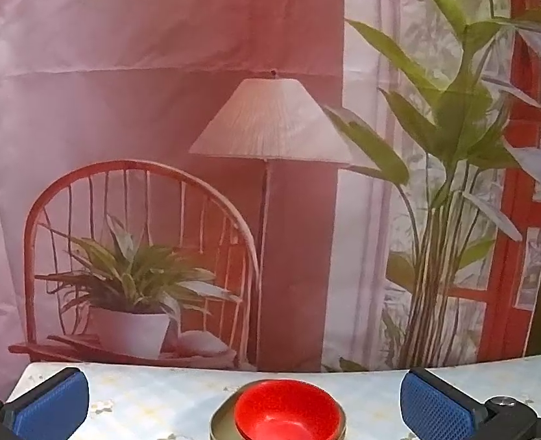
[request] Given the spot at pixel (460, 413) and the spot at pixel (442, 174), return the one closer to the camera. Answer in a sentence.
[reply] The spot at pixel (460, 413) is closest.
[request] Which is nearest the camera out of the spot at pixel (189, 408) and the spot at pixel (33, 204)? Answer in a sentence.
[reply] That's the spot at pixel (189, 408).
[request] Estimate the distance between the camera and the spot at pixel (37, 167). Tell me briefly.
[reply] Roughly 0.679 m.
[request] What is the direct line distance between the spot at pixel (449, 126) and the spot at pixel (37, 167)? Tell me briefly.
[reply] Looks like 0.629 m.
